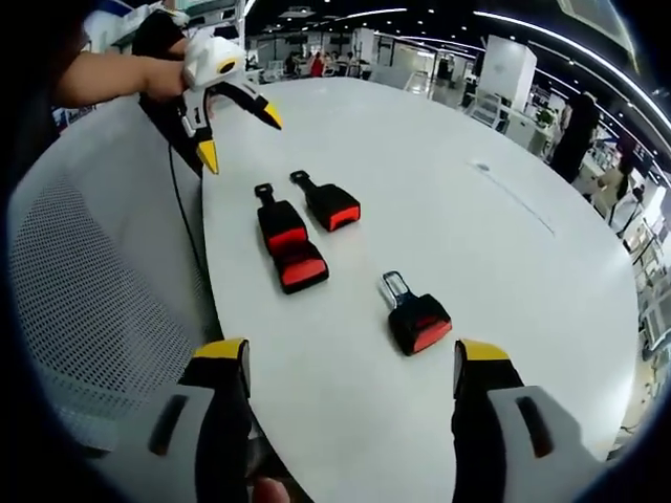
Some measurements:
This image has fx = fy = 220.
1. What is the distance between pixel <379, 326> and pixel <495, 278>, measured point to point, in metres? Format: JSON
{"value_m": 0.185}
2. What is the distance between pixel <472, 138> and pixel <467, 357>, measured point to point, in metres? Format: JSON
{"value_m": 0.862}
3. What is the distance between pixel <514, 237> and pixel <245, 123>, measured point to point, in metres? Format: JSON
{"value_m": 0.808}
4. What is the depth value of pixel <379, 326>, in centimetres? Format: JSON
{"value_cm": 20.7}
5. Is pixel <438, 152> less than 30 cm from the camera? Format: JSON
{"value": false}
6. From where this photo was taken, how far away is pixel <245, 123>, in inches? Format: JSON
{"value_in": 23.8}
